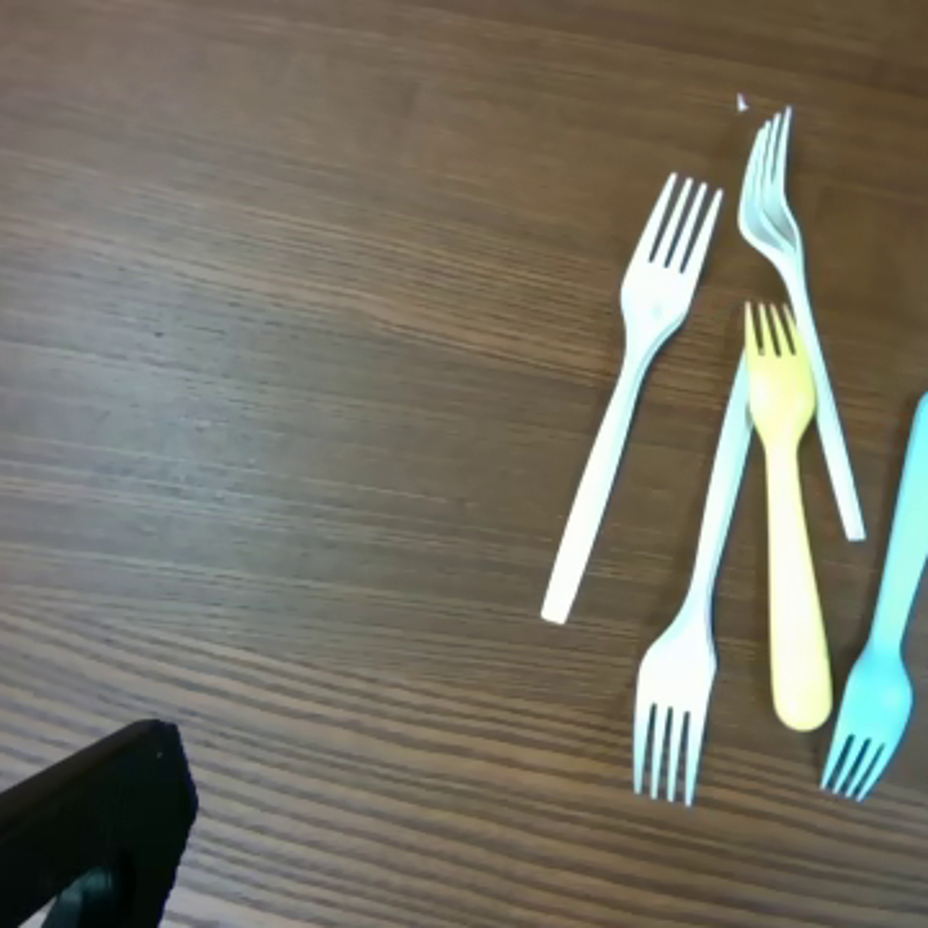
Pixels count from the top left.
Prompt: If the hand keeps moving straight where it points, how far until the fingertips are level with the yellow fork near (777, 357), in inches?
Response: 9.1 in

Prompt: how much left or right till im lined up with the yellow fork near (777, 357)
Report lengths in inches.
Response: right 2.8 in

Prompt: Given the gripper's current pointing direction, how far ahead of the fingertips is the white fork near (661, 279), in inches?
Response: 9.7 in

Prompt: Right or left: which way to slide the gripper toward the white fork near (661, 279)?
Response: right

